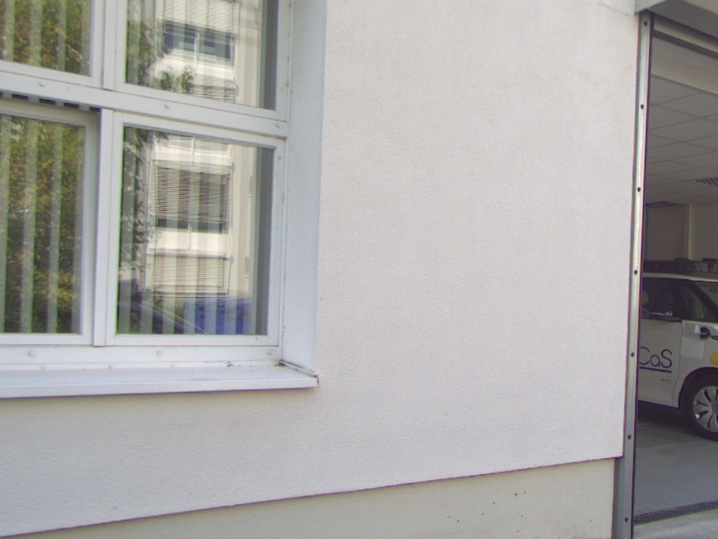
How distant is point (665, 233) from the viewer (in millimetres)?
10958

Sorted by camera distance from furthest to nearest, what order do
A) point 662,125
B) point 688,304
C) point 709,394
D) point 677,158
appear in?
point 688,304, point 677,158, point 709,394, point 662,125

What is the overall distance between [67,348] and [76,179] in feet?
2.40

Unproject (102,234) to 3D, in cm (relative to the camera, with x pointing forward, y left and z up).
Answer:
(312, 117, 15)

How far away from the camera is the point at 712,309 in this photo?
7.63 metres

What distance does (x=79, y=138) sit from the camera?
3.15m

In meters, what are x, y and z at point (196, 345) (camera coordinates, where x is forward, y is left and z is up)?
(3.31, 0.79, -0.36)

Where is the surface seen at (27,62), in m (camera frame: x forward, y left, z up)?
(2.95, 1.41, 0.84)

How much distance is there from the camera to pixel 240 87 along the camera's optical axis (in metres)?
3.46

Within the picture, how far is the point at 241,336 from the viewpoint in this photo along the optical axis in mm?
3432

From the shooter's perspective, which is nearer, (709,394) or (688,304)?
(709,394)

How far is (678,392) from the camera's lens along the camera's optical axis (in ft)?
25.7

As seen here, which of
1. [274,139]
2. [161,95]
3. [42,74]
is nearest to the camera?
[42,74]

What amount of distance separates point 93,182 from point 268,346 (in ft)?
3.66

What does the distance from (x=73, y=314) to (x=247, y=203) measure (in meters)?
1.13

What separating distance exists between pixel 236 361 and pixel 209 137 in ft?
3.92

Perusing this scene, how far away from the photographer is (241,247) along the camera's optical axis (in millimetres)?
3799

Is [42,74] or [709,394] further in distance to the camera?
[709,394]

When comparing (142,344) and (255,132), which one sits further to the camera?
(255,132)

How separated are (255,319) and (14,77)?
1.51m

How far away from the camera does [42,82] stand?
3155 millimetres

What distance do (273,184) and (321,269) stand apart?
23.3 inches

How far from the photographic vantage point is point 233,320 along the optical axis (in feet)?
11.3
